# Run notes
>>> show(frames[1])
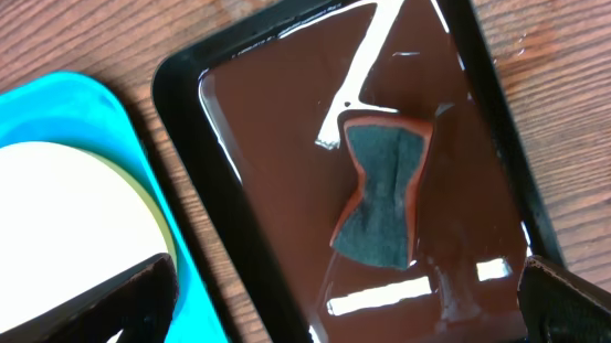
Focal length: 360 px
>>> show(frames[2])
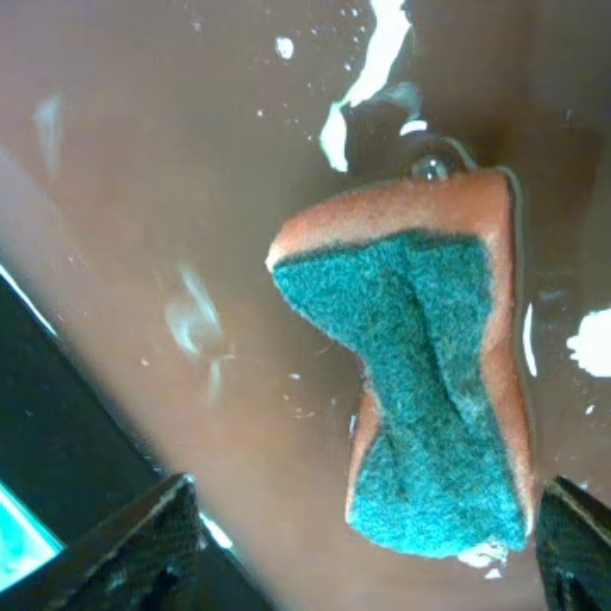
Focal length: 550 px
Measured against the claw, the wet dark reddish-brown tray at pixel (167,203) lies left.
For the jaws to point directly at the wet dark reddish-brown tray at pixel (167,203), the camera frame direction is up.
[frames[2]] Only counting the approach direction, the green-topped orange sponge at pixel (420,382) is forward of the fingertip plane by 2.1 cm.
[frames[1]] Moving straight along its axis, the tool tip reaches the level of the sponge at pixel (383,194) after 11.3 cm.
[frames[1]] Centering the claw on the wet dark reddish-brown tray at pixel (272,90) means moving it 5.0 cm to the left and 0.3 cm up.
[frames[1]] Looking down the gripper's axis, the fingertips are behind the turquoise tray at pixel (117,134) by 17.2 cm.
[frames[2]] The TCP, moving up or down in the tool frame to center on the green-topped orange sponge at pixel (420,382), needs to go 1.2 cm up.
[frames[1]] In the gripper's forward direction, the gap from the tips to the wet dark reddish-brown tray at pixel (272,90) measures 16.1 cm.
